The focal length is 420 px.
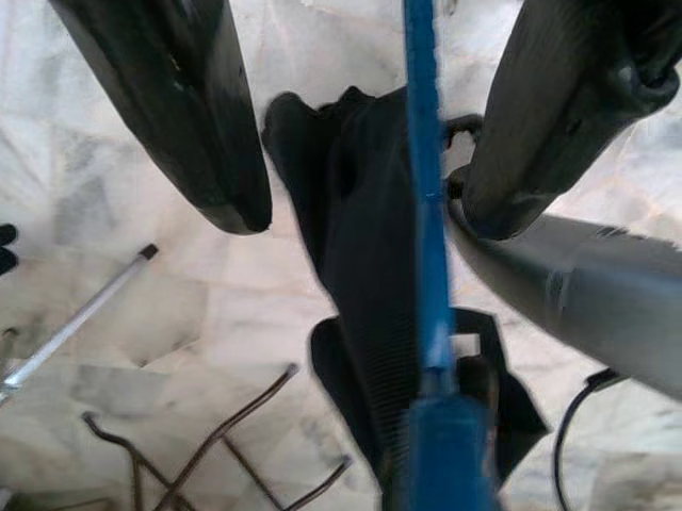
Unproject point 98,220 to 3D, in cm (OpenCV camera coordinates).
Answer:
(-49.5, -8.8, 87.0)

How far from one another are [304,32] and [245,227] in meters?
0.70

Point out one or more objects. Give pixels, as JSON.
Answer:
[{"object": "hanger bar", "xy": [427, 214]}]

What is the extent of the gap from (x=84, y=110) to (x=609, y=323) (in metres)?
0.86

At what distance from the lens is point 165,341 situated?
3.324 feet

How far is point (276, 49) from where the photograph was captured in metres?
0.70

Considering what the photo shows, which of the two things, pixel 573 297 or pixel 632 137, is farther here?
pixel 632 137

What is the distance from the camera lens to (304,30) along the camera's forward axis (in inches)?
27.20

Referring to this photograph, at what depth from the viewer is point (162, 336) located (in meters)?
1.01

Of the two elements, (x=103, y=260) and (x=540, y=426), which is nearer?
(x=540, y=426)

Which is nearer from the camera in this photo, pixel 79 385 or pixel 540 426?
pixel 540 426

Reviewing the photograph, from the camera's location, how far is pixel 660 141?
2.648 feet

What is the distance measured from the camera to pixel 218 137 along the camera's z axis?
0.213 feet

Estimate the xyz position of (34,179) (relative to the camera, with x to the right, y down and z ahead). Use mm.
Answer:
(-599, -165, 830)

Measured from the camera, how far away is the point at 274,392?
1.02 metres

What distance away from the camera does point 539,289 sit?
29.2cm

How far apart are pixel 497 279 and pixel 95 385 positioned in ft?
3.62

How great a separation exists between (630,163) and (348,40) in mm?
591
